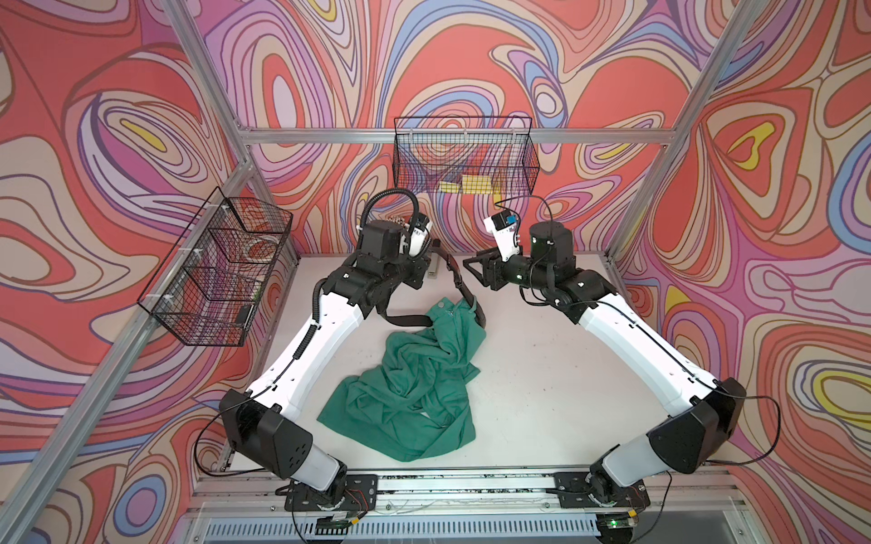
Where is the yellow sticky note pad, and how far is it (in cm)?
(474, 187), 85.3 cm
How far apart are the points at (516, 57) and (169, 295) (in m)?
0.925
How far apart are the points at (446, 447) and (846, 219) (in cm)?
84.6
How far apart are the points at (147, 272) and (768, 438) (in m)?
1.284
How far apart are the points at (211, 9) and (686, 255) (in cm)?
127.6
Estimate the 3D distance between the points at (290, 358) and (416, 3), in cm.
78.4
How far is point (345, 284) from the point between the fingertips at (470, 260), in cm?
30.6
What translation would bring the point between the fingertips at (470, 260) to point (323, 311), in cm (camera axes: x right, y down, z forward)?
-24.0, 9.5, -23.9
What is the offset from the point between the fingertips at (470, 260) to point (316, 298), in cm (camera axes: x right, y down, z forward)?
-25.3, 7.6, -23.5
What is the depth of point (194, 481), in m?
0.756
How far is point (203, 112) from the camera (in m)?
0.801
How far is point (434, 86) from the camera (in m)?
0.853
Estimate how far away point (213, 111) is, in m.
0.833
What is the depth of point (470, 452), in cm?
81.0
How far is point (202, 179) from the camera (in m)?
0.790
